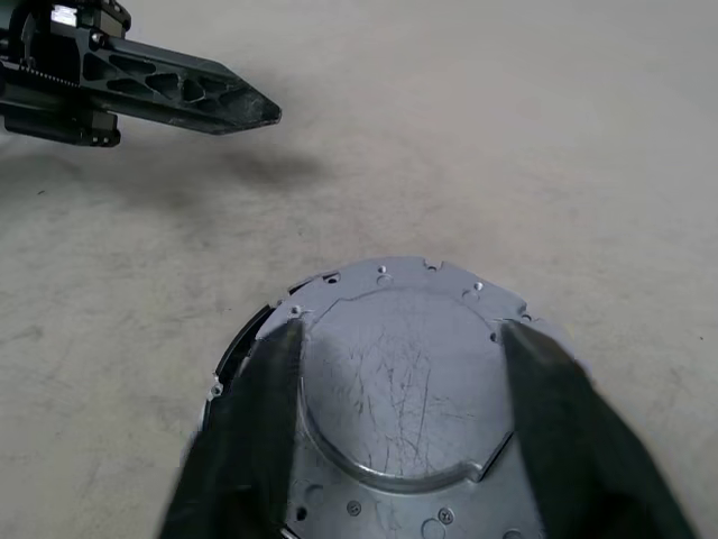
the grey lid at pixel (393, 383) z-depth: 10.1 cm.
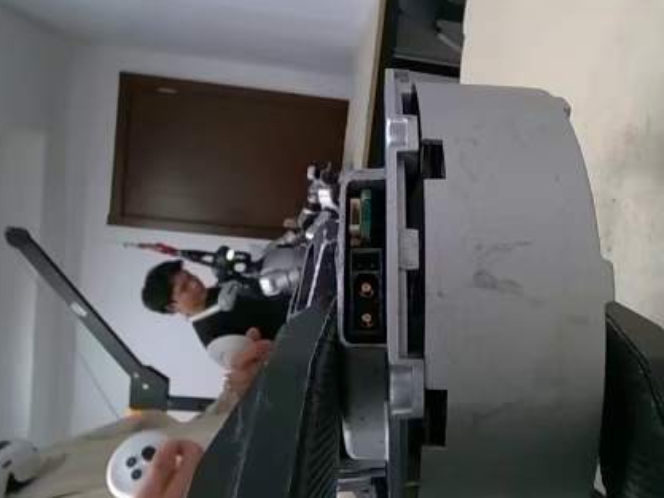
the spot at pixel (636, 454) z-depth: 7.2 cm.
